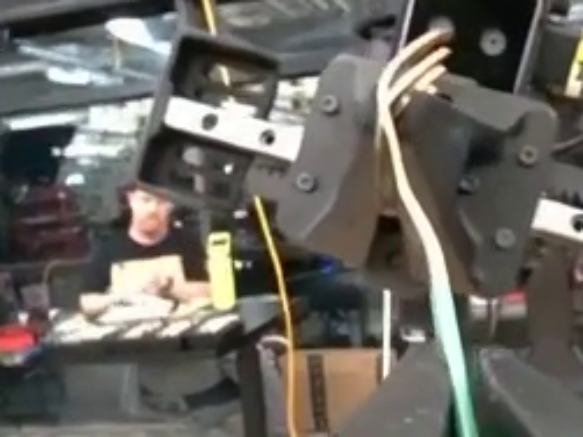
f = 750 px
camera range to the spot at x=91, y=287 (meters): 2.83
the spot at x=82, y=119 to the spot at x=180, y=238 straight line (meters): 1.19
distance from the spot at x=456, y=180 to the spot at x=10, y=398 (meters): 4.20
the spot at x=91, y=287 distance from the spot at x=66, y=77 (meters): 1.43
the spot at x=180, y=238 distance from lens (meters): 2.97
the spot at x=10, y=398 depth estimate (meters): 4.01
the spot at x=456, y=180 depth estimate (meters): 0.19
